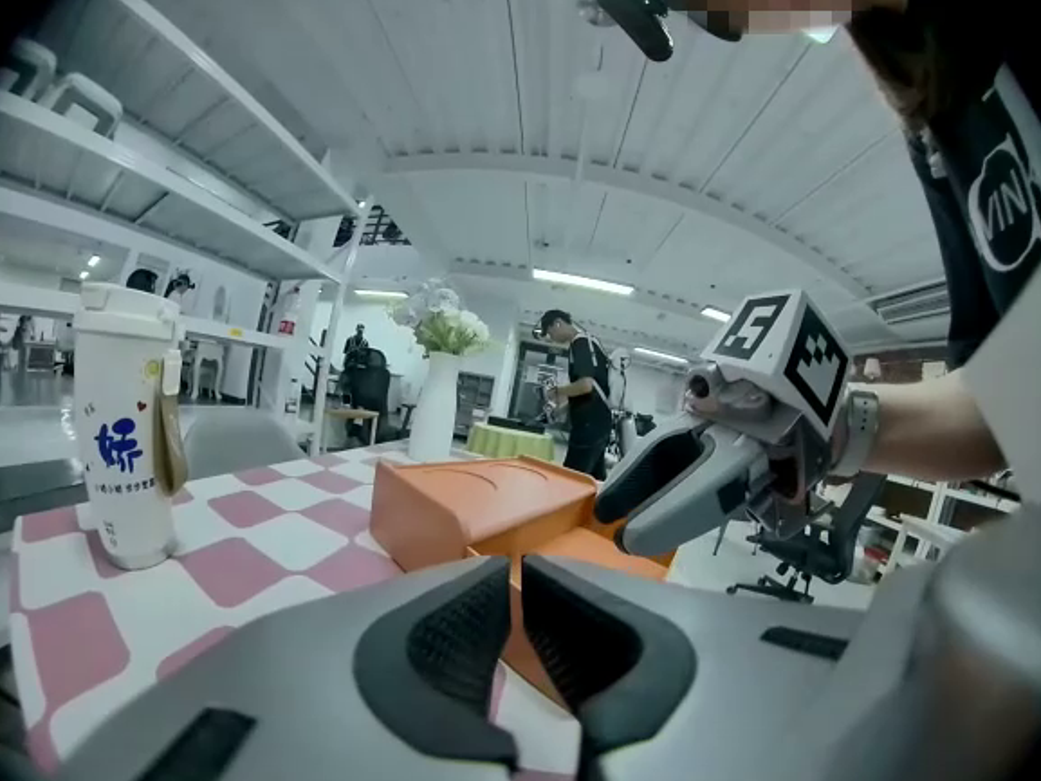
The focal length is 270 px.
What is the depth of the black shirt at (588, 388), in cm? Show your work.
Physical size ≈ 65.3 cm
Edges: (587, 336), (590, 435)
Size in pixels = √((590 − 587)² + (435 − 336)²) = 99 px
Distance = focal length × physical size ÷ size in pixels = 270 × 65.3 ÷ 99 = 178.1 cm
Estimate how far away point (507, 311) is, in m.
4.52
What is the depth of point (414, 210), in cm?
247.1
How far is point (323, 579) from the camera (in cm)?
17.6
